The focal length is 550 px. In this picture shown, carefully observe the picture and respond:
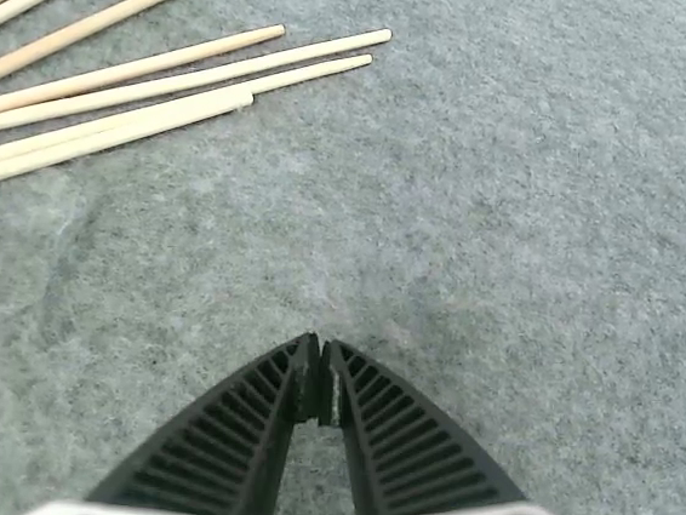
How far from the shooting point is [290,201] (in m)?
0.206

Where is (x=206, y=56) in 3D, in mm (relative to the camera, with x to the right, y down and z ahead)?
(-56, -83, 226)

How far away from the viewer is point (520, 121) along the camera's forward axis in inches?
10.24

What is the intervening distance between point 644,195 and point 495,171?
0.079 meters

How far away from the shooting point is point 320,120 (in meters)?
0.227

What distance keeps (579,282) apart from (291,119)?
13.7cm

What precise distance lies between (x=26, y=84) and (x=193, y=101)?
0.192ft

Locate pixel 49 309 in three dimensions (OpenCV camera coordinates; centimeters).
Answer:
(-8.9, 1.6, 16.8)

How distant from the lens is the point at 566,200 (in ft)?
0.807

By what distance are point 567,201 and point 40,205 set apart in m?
0.210

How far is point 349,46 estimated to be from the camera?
25.0 cm

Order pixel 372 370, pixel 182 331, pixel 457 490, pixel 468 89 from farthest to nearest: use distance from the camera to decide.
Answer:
pixel 468 89
pixel 182 331
pixel 372 370
pixel 457 490

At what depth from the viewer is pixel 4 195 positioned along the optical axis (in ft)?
0.590

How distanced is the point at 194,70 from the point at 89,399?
0.133m

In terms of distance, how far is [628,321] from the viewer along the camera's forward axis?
0.742ft

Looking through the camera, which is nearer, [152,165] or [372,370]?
[372,370]

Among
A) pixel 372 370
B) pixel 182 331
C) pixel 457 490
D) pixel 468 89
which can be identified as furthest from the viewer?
pixel 468 89

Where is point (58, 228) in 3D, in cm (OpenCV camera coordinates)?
(-9.2, -0.9, 17.9)

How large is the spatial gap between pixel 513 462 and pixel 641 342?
81 millimetres

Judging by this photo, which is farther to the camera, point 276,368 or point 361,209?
point 361,209

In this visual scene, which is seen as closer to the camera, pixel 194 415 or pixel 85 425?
pixel 194 415

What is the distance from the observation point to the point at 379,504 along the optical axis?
86mm

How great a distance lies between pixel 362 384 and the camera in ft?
0.401
